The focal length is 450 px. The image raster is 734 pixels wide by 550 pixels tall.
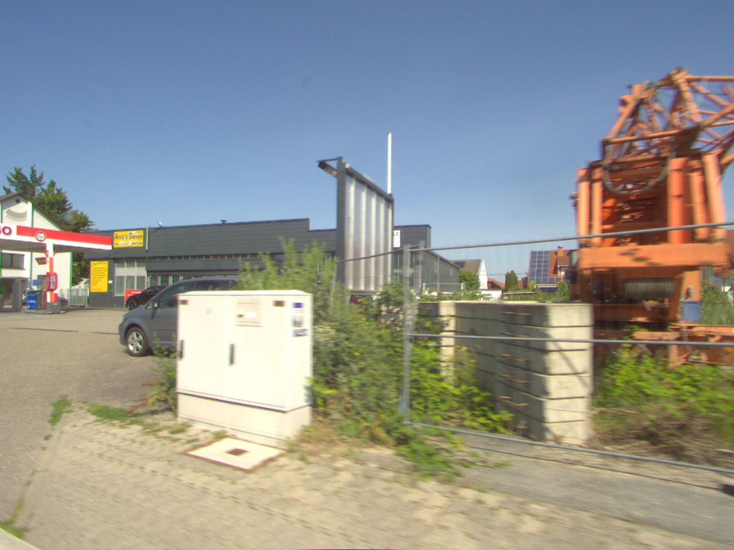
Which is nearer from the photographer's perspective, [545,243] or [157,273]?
[545,243]

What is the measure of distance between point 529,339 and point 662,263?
150cm

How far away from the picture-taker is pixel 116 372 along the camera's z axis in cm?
750

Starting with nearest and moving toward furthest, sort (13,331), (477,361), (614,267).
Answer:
(614,267) → (477,361) → (13,331)

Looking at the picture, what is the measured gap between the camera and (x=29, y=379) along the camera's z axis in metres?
6.90

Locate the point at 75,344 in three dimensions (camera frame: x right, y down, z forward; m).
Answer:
(-7.17, 1.65, 10.75)

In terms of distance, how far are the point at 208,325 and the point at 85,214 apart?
65.7 metres

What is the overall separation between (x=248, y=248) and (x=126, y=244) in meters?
11.3

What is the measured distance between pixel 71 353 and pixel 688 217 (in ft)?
35.9

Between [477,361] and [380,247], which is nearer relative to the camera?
[477,361]

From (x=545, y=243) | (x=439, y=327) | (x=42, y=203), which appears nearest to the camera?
(x=545, y=243)

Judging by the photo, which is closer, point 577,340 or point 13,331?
point 577,340

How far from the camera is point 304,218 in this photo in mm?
30475

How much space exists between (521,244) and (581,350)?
1.40 metres

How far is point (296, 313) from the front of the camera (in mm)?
4288

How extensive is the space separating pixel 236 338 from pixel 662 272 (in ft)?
13.9

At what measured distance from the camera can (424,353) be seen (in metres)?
6.37

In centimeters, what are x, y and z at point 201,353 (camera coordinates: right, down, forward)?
(-179, 82, 479)

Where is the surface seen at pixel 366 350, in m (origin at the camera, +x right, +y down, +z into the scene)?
(-0.01, 0.90, 5.56)

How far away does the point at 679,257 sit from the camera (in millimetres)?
4439

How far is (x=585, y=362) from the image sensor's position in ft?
15.6

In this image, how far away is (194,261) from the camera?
30.8 m

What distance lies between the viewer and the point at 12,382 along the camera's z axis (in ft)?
22.0
